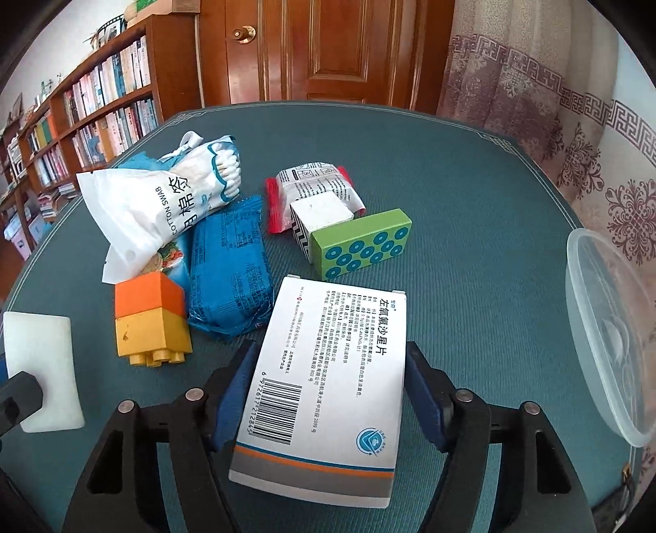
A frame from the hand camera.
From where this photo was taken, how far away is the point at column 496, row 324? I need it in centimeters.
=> 13.3 centimeters.
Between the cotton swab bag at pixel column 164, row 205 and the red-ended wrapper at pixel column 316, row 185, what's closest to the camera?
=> The cotton swab bag.
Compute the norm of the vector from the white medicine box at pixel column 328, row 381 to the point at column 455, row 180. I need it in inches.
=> 9.6 inches.
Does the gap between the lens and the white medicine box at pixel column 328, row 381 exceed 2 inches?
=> Yes.
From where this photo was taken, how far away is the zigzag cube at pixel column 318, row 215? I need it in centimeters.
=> 14.3 centimeters.
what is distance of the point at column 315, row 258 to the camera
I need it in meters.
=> 0.143 meters.
